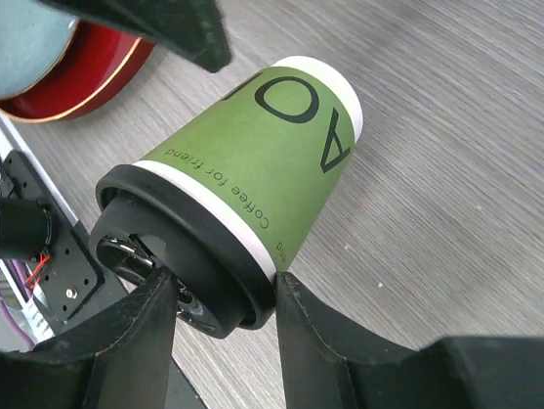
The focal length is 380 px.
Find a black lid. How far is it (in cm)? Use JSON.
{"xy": [149, 220], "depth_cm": 12.6}
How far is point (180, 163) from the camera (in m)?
0.134
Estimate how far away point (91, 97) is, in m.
0.352
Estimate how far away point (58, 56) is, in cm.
36.8
